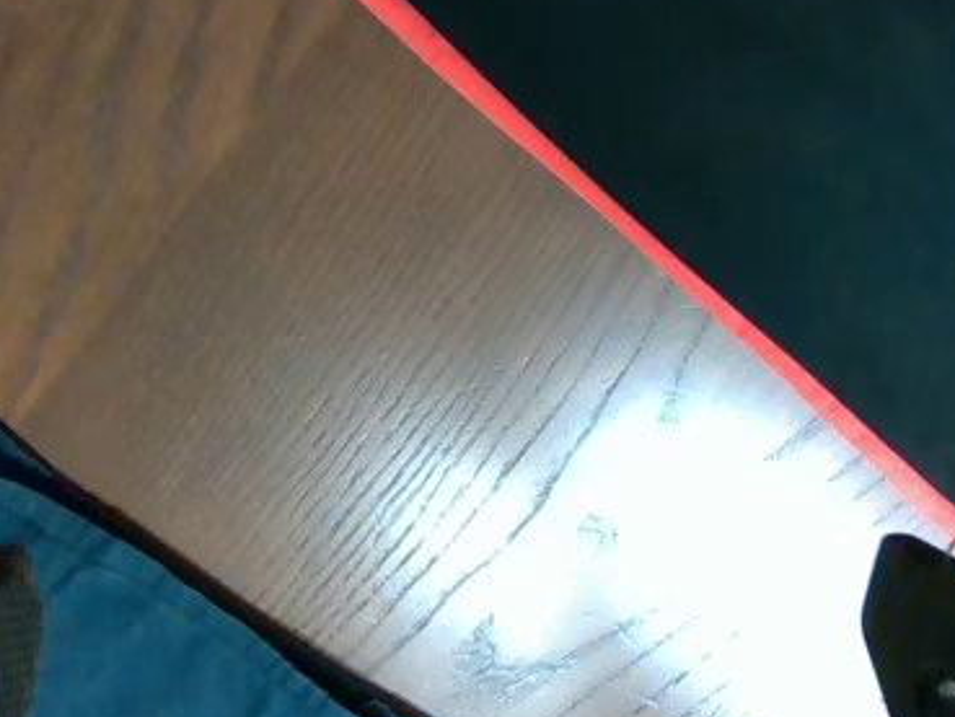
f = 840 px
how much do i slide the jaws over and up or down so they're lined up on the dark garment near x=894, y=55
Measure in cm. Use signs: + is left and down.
-13.9, -3.3
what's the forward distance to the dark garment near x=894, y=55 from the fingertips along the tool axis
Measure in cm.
19.9
